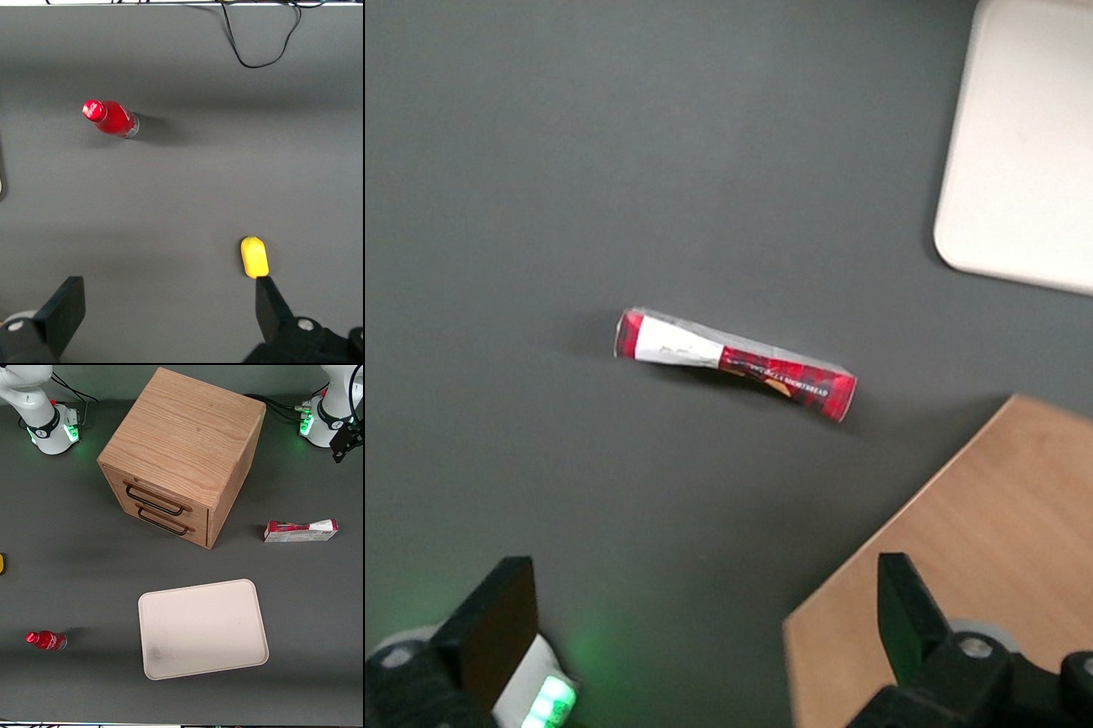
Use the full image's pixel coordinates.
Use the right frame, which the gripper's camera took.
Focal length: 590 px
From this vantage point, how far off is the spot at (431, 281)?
612 millimetres
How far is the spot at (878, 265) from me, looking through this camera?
591 millimetres
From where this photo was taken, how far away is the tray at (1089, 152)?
564 millimetres
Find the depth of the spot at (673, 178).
587 millimetres
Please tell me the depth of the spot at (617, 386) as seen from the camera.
620 millimetres
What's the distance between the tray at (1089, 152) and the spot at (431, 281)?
671 millimetres
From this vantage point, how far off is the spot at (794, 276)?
596 millimetres
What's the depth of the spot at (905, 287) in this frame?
593 millimetres
